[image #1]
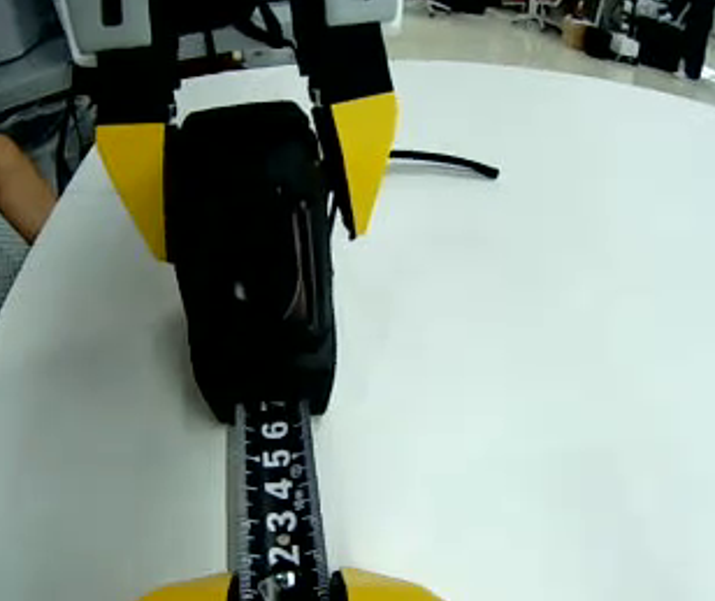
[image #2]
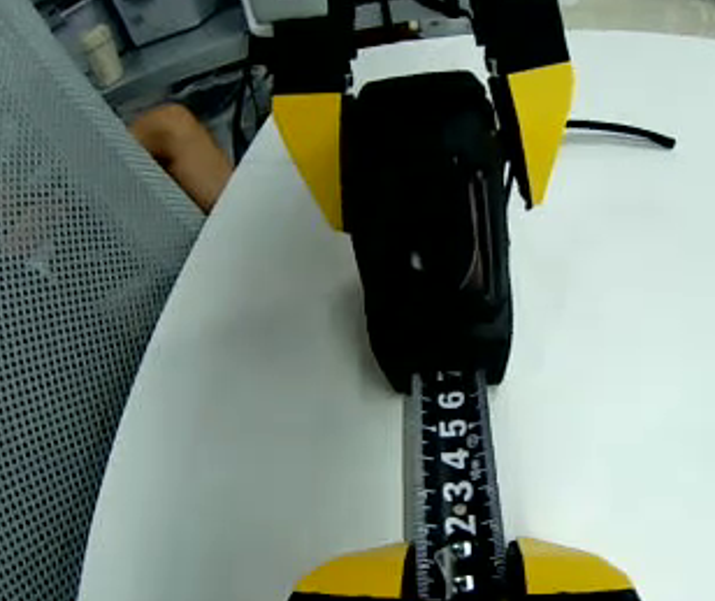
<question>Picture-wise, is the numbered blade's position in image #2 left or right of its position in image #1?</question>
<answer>right</answer>
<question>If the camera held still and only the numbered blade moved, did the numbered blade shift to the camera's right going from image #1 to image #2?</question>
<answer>yes</answer>
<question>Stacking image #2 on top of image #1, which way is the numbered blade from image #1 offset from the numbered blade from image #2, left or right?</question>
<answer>left</answer>
